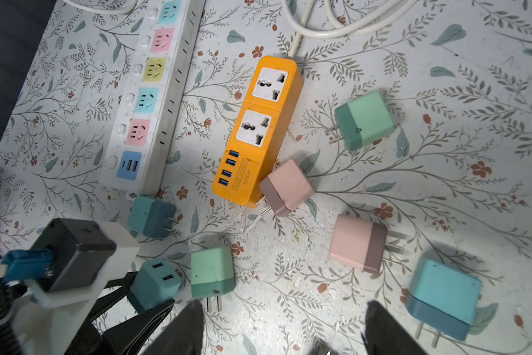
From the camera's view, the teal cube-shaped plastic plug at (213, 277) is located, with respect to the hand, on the left.
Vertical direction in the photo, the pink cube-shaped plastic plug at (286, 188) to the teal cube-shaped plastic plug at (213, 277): down.
